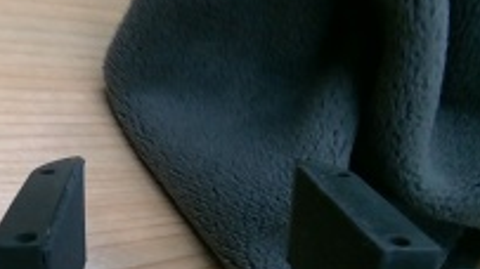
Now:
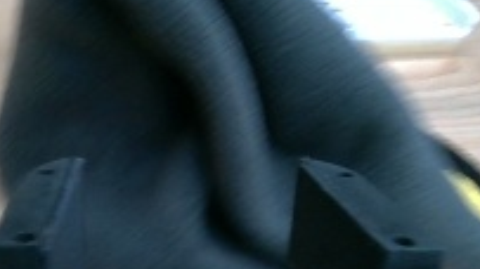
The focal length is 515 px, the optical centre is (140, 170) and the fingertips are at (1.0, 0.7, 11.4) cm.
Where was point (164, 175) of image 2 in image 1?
[318, 102]
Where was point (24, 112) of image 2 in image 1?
[156, 19]
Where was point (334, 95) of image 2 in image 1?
out of view
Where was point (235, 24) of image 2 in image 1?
out of view
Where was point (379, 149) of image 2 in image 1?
out of view
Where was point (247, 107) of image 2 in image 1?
[436, 38]
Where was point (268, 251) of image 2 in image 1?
[419, 205]
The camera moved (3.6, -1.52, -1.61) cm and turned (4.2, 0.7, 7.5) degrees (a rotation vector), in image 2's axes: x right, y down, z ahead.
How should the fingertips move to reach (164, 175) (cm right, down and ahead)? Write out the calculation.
In image 1: (318, 102)
Lens distortion: small
Corrected for the turn = (318, 102) rotated by (-4.2, -0.7, -7.5) degrees = (302, 118)
Disparity in x = 302 − 164 = 138 px
Pixels from centre = 302 − 140 = 162 px
Depth = (focal length × move right − pixels from centre × move ahead) / disparity = (515 × 3.6 − 162 × (-1.61)) / 138 = (1854 − (-260.82)) / 138 = 2114.82 / 138 = 15.3 cm
Right of the camera = (x − centre x) × depth / focal length = (164 − 140) × 15.3 / 515 = 0.7 cm
Down from the camera = (y − centre y) × depth / focal length = (175 − 170) × 15.3 / 515 = 0.1 cm
From the fingertips = (right, down, depth) − fingertips = (0.7, 0.1, 15.3) − (1.0, 0.7, 11.4) = (-0.3, -0.6, 3.9) cm
Between the fingers? no
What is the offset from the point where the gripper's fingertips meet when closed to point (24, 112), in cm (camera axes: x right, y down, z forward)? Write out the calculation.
In image 1: (156, 19)
Lens distortion: small
Corrected for the turn = (156, 19) rotated by (-4.2, -0.7, -7.5) degrees = (132, 59)
Disparity in x = 132 − 24 = 108 px
Pixels from centre = 132 − 140 = -8 px
Depth = (focal length × move right − pixels from centre × move ahead) / disparity = (515 × 3.6 − (-8) × (-1.61)) / 108 = (1854 − 12.88) / 108 = 1841.12 / 108 = 17.0 cm
Right of the camera = (x − centre x) × depth / focal length = (24 − 140) × 17.0 / 515 = -3.8 cm
Down from the camera = (y − centre y) × depth / focal length = (112 − 170) × 17.0 / 515 = -1.9 cm
From the fingertips = (right, down, depth) − fingertips = (-3.8, -1.9, 17.0) − (1.0, 0.7, 11.4) = (-4.8, -2.6, 5.6) cm
Between the fingers? no
